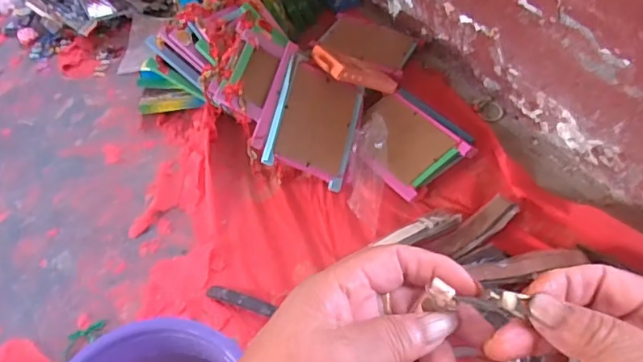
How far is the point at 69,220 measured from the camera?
100.0cm

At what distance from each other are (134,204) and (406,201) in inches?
20.02

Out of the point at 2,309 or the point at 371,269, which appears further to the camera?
the point at 2,309

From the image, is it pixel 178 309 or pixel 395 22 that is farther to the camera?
pixel 395 22

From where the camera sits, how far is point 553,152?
3.354ft

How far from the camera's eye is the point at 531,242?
894 millimetres

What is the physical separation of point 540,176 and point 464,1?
37.1 cm

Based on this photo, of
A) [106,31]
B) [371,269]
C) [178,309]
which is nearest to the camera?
[371,269]

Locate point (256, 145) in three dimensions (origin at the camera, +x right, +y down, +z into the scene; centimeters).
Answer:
(-11.6, -6.4, 95.8)

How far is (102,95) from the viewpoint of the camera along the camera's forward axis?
1218 mm

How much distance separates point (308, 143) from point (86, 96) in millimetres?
580

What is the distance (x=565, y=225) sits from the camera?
90.6cm

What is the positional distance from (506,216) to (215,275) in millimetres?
494

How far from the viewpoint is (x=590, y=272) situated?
24.1 cm

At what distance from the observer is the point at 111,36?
135.7 centimetres

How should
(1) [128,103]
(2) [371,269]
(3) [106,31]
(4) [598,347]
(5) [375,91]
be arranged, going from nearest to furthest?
(4) [598,347], (2) [371,269], (5) [375,91], (1) [128,103], (3) [106,31]

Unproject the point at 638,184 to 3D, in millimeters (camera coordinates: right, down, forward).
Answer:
(539, 6, 913)

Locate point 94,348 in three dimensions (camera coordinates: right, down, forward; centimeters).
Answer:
(-30.3, 22.4, 71.8)

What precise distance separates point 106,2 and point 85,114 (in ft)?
1.083

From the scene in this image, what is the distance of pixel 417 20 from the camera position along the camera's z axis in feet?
3.989

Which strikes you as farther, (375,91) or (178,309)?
(375,91)

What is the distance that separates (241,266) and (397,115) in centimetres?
41.4

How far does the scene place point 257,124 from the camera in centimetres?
95.7
